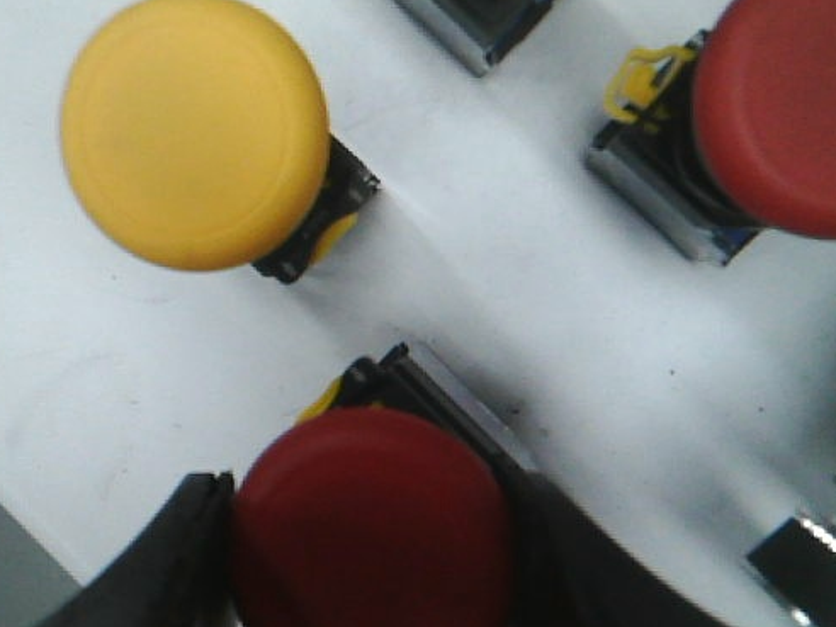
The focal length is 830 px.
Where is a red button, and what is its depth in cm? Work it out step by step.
Location: (371, 570)
Edge pixels: (233, 559), (510, 559)
Span in the image = 510 - 233 = 277 px
Actual span ~ 3.6 cm
Depth = focal length * actual span / span in the image = 830 * 3.6 / 277 = 10.8 cm
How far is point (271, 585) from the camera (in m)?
0.108
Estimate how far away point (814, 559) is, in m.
0.121
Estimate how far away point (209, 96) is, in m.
0.115
